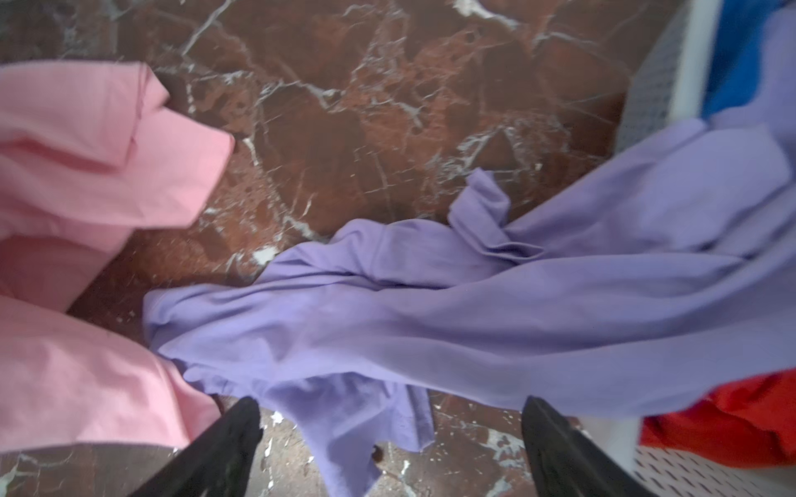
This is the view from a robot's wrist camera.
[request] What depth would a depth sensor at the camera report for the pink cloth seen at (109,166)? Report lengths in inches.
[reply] About 10 inches
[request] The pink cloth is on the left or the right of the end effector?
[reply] Left
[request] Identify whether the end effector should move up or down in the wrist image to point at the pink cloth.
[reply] Up
